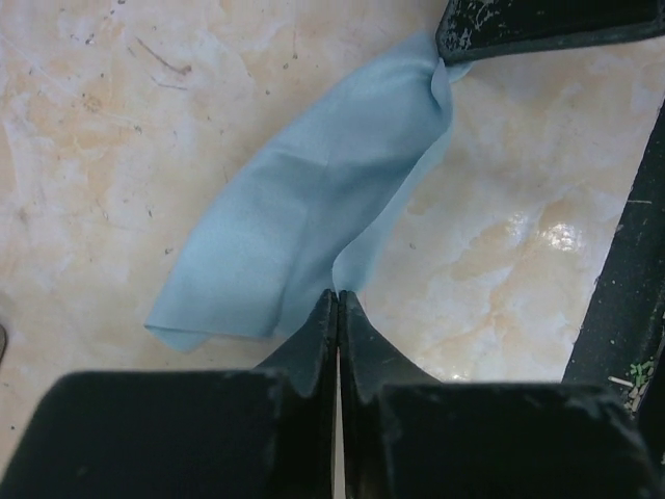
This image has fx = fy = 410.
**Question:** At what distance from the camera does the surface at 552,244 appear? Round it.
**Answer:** 15 cm

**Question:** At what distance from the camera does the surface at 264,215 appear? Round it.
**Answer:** 15 cm

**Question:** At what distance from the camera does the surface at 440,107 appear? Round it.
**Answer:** 15 cm

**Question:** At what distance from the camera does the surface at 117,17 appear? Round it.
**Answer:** 16 cm

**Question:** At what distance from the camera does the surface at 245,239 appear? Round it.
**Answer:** 15 cm

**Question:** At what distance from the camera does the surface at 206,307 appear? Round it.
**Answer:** 14 cm

